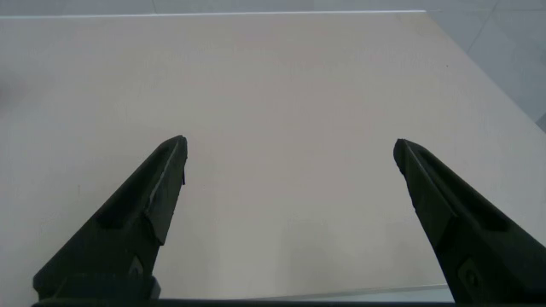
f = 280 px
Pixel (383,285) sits 27.2 cm from the camera.
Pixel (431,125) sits 40.8 cm from the camera.
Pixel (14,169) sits 34.5 cm from the camera.
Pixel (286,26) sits 58.9 cm from the camera.
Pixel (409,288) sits 27.1 cm from the camera.
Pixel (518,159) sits 37.2 cm from the camera.
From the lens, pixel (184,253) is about 28.6 cm away.
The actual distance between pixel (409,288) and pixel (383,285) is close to 2.6 cm.
